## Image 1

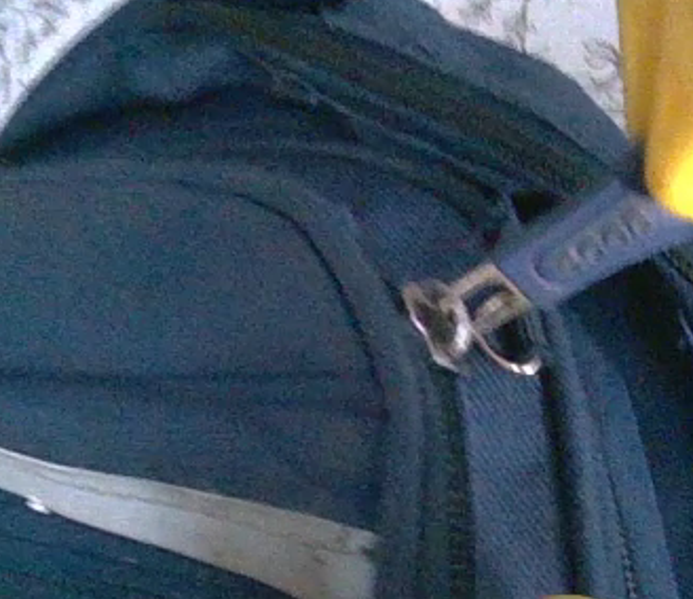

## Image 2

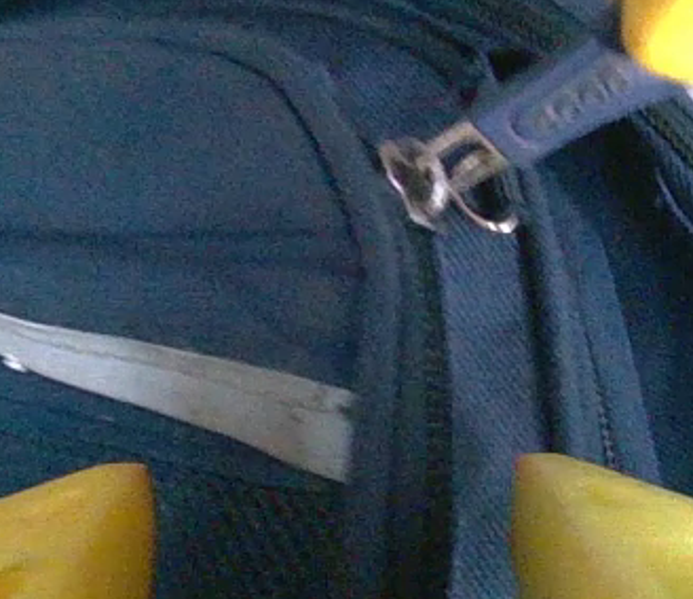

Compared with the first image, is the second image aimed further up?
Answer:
No
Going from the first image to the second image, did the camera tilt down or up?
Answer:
Down
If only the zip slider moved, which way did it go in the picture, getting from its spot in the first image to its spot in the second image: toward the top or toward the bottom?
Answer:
Toward the top
